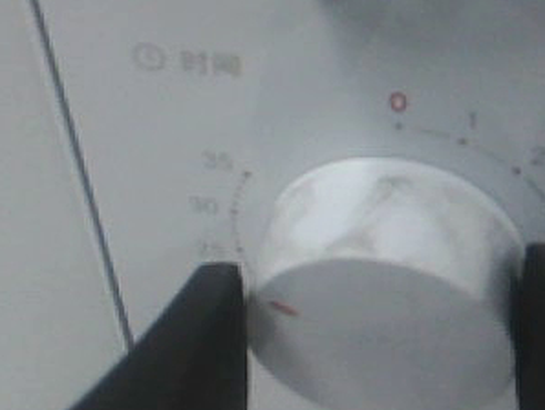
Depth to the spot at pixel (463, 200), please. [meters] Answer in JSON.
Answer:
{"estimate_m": 0.115}
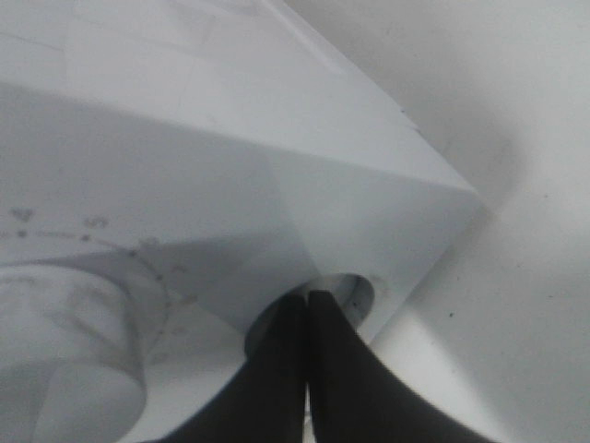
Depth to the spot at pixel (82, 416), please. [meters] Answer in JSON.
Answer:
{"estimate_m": 0.071}
